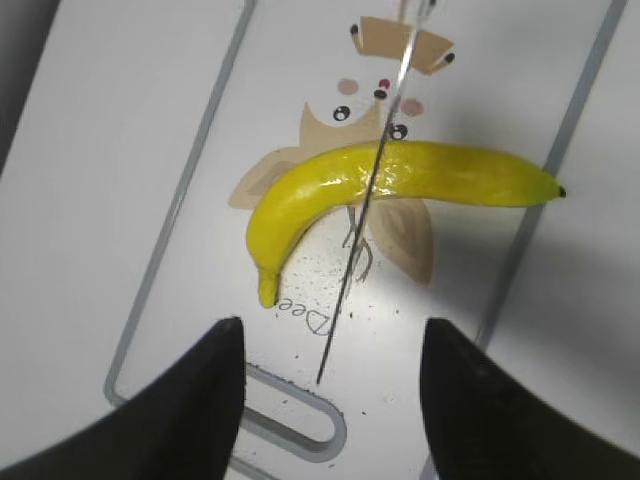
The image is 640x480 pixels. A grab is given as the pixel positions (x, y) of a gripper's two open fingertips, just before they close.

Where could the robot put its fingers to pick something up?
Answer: [[353, 130], [389, 220]]

